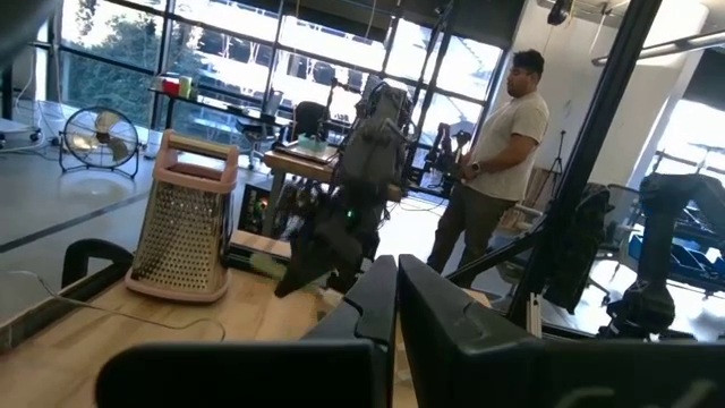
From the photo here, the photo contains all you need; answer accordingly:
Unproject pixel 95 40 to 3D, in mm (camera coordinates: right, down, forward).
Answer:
(-2974, -1849, 4010)

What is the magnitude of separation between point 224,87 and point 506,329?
464.9 cm

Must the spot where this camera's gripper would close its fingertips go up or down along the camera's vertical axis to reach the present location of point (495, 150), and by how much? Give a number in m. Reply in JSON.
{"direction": "up", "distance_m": 0.362}

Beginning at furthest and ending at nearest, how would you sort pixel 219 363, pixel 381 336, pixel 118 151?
pixel 118 151
pixel 381 336
pixel 219 363

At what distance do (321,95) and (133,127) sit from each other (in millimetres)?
1946

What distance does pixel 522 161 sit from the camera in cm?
214.3

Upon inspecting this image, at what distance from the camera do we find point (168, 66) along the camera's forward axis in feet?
13.532

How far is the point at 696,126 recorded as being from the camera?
4.055 meters

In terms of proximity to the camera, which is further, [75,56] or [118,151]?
[75,56]

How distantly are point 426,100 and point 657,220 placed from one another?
3.745 meters

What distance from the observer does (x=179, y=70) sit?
4.142 m

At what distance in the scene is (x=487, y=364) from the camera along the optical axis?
0.048m

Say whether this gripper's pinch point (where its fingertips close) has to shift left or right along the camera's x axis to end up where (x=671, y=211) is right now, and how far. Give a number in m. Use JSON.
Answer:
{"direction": "right", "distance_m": 0.589}

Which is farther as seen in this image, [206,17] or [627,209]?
[206,17]

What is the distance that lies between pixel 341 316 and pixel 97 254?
2.270 ft

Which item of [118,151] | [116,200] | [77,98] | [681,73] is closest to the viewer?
[116,200]

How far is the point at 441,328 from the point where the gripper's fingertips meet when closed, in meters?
0.045

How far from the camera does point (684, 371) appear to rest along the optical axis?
36 mm

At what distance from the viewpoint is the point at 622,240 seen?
11.568 ft

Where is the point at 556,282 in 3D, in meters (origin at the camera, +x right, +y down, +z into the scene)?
(1.199, 0.470, 2.279)

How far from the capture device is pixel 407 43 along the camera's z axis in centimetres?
412.5

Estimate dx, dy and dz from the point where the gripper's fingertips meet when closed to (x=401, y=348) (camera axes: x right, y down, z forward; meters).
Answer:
(0.052, 0.217, 0.505)

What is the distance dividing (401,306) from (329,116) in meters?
3.466

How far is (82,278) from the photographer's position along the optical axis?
23.74 inches

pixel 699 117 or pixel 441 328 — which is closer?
pixel 441 328

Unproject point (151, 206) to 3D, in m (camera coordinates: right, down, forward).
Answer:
(-0.324, -0.001, 0.553)

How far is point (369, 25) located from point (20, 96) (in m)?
3.683
